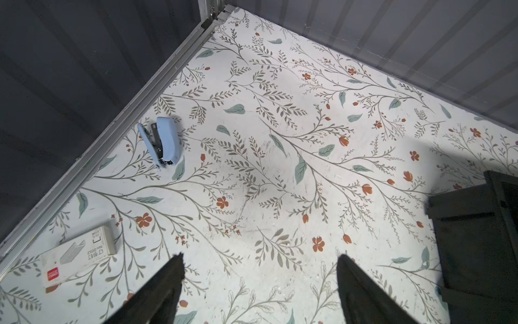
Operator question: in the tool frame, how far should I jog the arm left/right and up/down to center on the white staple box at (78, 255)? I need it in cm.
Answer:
17.7 centimeters to the left, then 6.9 centimeters down
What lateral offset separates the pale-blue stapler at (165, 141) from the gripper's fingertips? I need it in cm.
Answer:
11.3 centimeters to the left
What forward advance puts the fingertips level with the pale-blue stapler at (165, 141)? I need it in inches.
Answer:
5.7 inches
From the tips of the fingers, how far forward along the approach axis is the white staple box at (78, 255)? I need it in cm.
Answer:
5.7 centimeters
